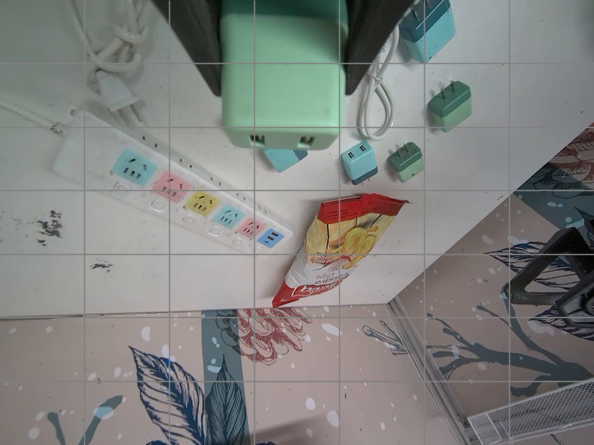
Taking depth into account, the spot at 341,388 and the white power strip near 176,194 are 595 mm apart.
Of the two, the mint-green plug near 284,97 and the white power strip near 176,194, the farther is the white power strip.
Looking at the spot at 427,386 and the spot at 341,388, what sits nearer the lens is the spot at 341,388.
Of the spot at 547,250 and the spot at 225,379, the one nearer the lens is the spot at 547,250.
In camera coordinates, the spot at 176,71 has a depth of 243 mm.
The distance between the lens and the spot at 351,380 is 653 mm.
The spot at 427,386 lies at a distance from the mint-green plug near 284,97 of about 901 mm.
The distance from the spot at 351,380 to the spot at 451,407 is 292 mm.
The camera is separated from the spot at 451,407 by 692 mm.
